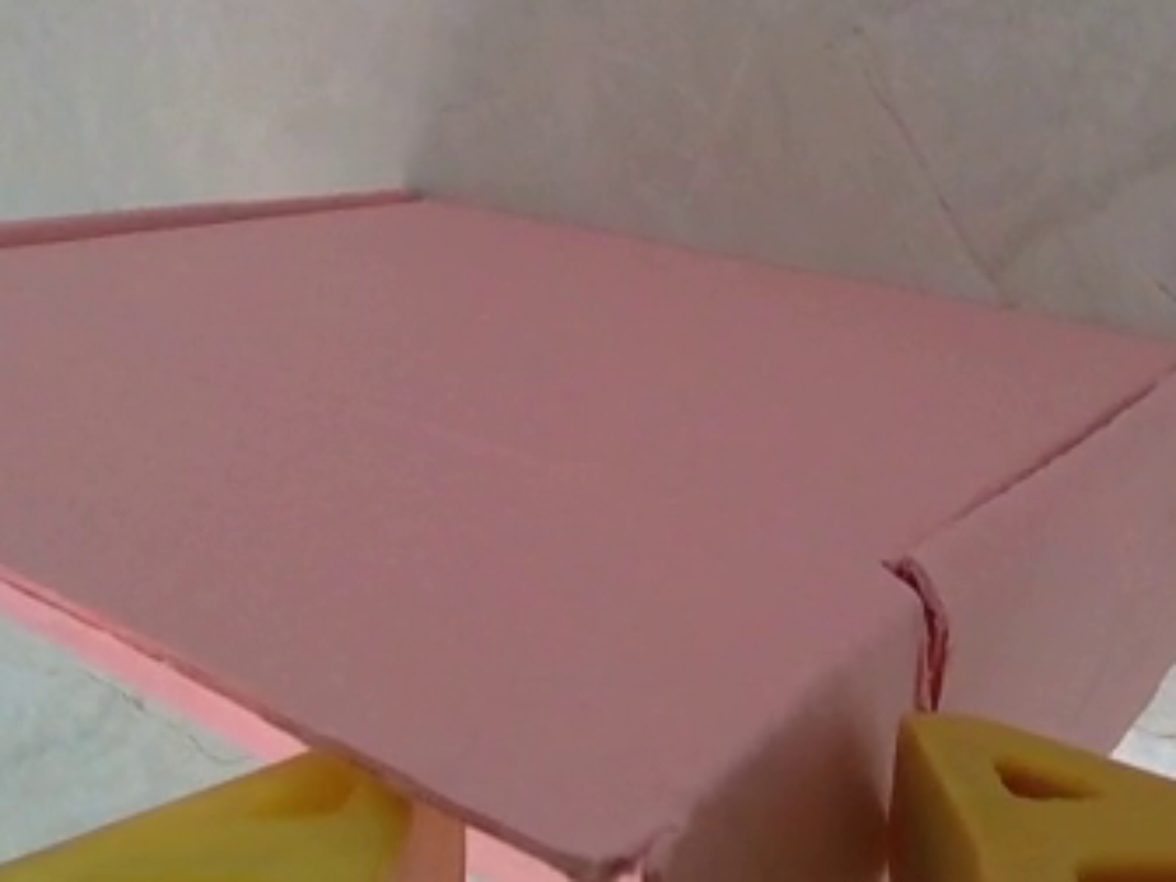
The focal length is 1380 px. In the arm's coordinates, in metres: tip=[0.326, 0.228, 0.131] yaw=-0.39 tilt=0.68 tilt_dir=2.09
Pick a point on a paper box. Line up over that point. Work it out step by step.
Paper box: at (600, 533)
Spot straight below the gripper: (1125, 481)
Error right in the picture ≈ -0.011 m
Error up in the picture ≈ 0.015 m, ignoring height (the point only appears below the landing spot because of the viewpoint)
Picture right, in the arm's axes = (cos(yaw), sin(yaw)) = (cos(-0.39), sin(-0.39)) = (0.925, -0.380)
Picture up, in the arm's axes = (-sin(yaw), cos(yaw)) = (0.380, 0.925)
Move = error right × picture right + error up × picture up = -0.011 × (0.925, -0.380) + 0.015 × (0.380, 0.925) = (-0.004, 0.018) m
Goal = tip + move = (0.326, 0.228) + (-0.004, 0.018) = (0.322, 0.246) m
Length of the move = √((-0.004)² + 0.018²) = 0.018 m
Lined up before moving (within 0.02 m)? 0.018 < 0.02, so yes
